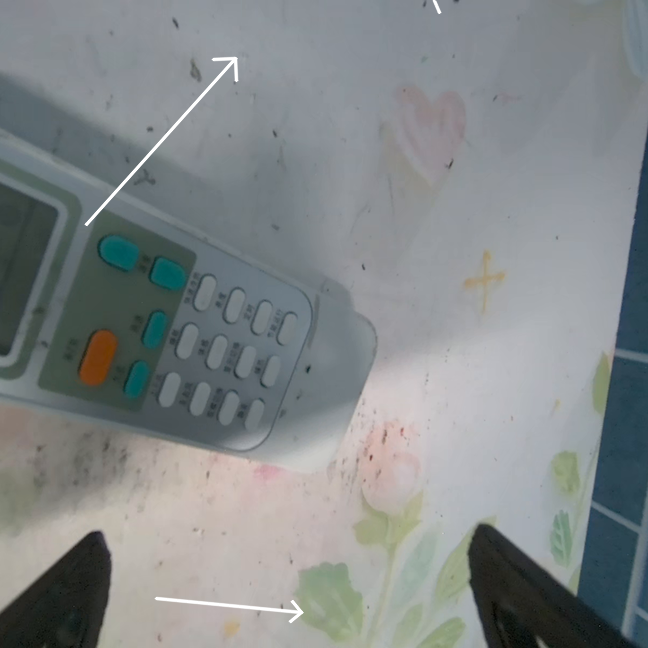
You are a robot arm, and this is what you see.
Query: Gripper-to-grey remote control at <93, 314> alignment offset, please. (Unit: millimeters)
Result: 45 mm left / 52 mm up.
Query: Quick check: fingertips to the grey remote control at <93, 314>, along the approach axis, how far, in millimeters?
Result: 21 mm.
